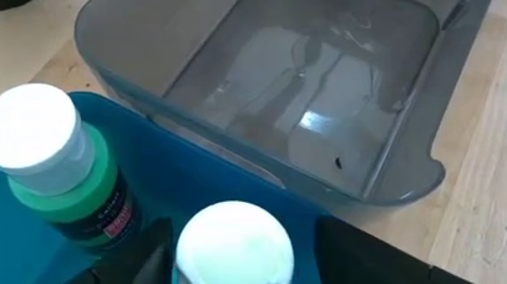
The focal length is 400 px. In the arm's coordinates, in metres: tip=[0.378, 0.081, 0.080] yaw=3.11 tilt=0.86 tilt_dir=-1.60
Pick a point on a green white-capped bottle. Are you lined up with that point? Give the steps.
Green white-capped bottle: pixel (46, 161)
Going straight down, the gripper lands at: (241, 228)
Error right in the image ≈ -0.051 m
Error up in the image ≈ 0.013 m
Image right, in the arm's axes = (cos(yaw), sin(yaw)) = (cos(3.11), sin(3.11)) = (-1.000, 0.032)
Image up, in the arm's axes = (-sin(yaw), cos(yaw)) = (-0.032, -1.000)
Move = error right · image right + error up · image up = -0.051 · (-1.000, 0.032) + 0.013 · (-0.032, -1.000) = (0.051, -0.015) m
Goal = tip + move = (0.378, 0.081) + (0.051, -0.015) = (0.429, 0.066) m
Distance to move = √(0.051² + (-0.015)²) = 0.053 m
Lined up (within 0.02 m)? 0.053 ≥ 0.02, so no
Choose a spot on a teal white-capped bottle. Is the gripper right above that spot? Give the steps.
Teal white-capped bottle: pixel (231, 265)
Going straight down, the gripper lands at: (241, 228)
Error right in the image ≈ -0.004 m
Error up in the image ≈ -0.015 m
Image right, in the arm's axes = (cos(yaw), sin(yaw)) = (cos(3.11), sin(3.11)) = (-1.000, 0.032)
Image up, in the arm's axes = (-sin(yaw), cos(yaw)) = (-0.032, -1.000)
Move = error right · image right + error up · image up = -0.004 · (-1.000, 0.032) + (-0.015) · (-0.032, -1.000) = (0.004, 0.015) m
Goal = tip + move = (0.378, 0.081) + (0.004, 0.015) = (0.382, 0.096) m
Distance to move = √(0.004² + 0.015²) = 0.016 m
Lined up (within 0.02 m)? 0.016 < 0.02, so yes
